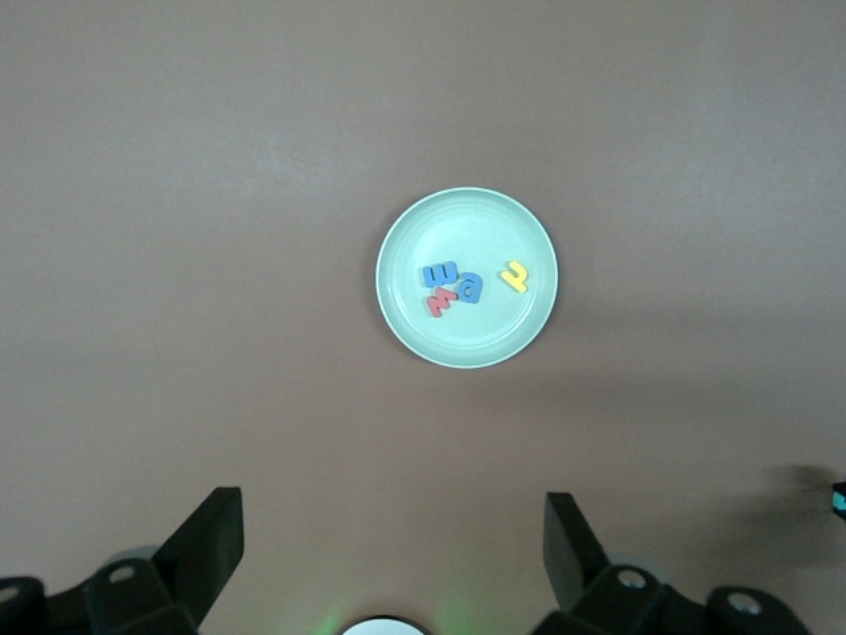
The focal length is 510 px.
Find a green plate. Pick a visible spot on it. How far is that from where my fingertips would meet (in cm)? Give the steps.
Where the fingertips would meet: pixel (394, 517), depth ≈ 16.4 cm
Green plate: pixel (463, 338), depth ≈ 59.4 cm
Ahead = object depth − fingertip depth = 59.4 − 16.4 = 43.0 cm
Right of the fingertips ≈ 5.2 cm
Down from the fingertips ≈ -4.5 cm
Total distance = √(ahead² + right² + down²) = √(43.0² + 5.2² + (-4.5)²) = 43.5 cm
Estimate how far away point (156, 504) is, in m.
0.645
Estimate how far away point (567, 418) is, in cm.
61.8
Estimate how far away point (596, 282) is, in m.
0.587
